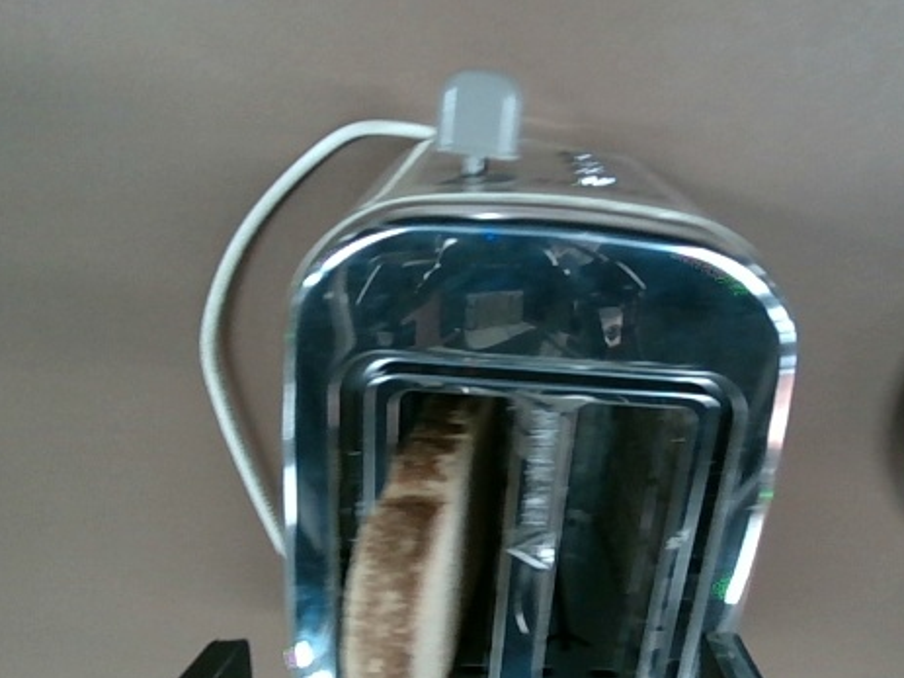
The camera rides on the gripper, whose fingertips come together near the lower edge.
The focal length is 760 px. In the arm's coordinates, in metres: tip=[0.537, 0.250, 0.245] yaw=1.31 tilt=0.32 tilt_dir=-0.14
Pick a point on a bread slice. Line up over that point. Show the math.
Bread slice: at (416, 553)
Where the gripper would land: (485, 461)
Error right in the image ≈ -0.018 m
Error up in the image ≈ -0.002 m
Image right, in the arm's axes = (cos(yaw), sin(yaw)) = (cos(1.31), sin(1.31)) = (0.258, 0.966)
Image up, in the arm's axes = (-sin(yaw), cos(yaw)) = (-0.966, 0.258)
Move = error right × image right + error up × image up = -0.018 × (0.258, 0.966) + (-0.002) × (-0.966, 0.258) = (-0.003, -0.018) m
New position = tip + move = (0.537, 0.250) + (-0.003, -0.018) = (0.534, 0.232) m
Length of the move = √((-0.003)² + (-0.018)²) = 0.018 m
Already lined up (within 0.02 m)? 0.018 < 0.02, so yes
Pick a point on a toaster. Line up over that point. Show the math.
Toaster: at (534, 276)
Where the gripper would land: (485, 461)
Error right in the image ≈ 0.016 m
Error up in the image ≈ 0.064 m
Image right, in the arm's axes = (cos(yaw), sin(yaw)) = (cos(1.31), sin(1.31)) = (0.258, 0.966)
Image up, in the arm's axes = (-sin(yaw), cos(yaw)) = (-0.966, 0.258)
Move = error right × image right + error up × image up = 0.016 × (0.258, 0.966) + 0.064 × (-0.966, 0.258) = (-0.058, 0.032) m
New position = tip + move = (0.537, 0.250) + (-0.058, 0.032) = (0.479, 0.282) m
Length of the move = √((-0.058)² + 0.032²) = 0.066 m
Already lined up (within 0.02 m)? 0.066 ≥ 0.02, so no
